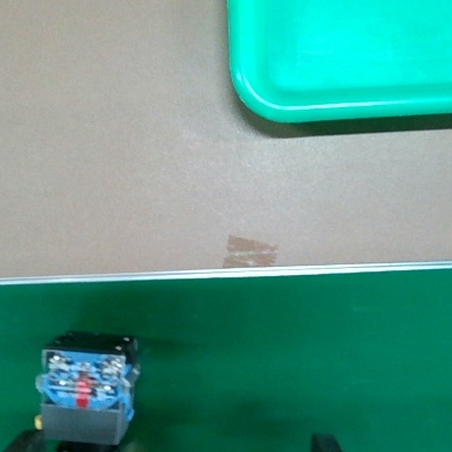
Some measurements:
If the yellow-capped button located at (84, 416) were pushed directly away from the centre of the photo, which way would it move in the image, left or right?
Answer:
left
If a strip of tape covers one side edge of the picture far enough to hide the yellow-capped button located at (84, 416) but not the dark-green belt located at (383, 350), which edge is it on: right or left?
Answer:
left
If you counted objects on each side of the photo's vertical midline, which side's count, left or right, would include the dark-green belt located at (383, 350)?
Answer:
right
